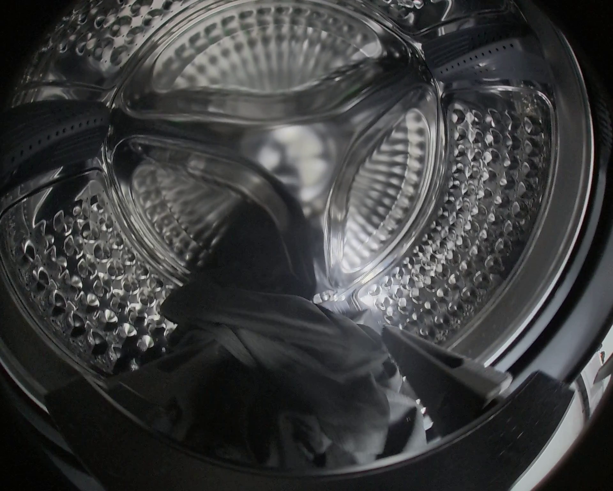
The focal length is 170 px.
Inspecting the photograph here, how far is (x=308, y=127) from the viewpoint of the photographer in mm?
161

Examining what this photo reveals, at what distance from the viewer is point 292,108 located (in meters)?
0.15

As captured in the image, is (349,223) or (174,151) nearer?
(174,151)

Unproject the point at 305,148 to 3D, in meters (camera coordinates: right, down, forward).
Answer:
(-0.001, -0.109, 0.172)

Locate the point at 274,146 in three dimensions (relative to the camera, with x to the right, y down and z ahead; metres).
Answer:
(-0.034, -0.105, 0.160)

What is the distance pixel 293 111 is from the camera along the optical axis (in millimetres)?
149

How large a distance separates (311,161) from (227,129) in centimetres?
10.0

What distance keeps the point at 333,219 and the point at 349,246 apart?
0.05m

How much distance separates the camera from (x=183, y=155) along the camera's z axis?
153mm

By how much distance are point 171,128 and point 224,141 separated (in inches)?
2.81

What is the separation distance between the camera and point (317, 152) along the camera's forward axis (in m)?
0.17

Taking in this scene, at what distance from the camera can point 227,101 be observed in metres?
0.13

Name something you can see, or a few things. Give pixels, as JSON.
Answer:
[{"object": "dimpled shiny metal drum", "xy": [498, 191]}]

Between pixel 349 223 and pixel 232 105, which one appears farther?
pixel 349 223

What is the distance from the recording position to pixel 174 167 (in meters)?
0.16

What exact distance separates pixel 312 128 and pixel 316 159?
3.5 centimetres

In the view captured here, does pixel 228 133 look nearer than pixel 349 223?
Yes

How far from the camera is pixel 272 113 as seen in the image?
14.6 cm
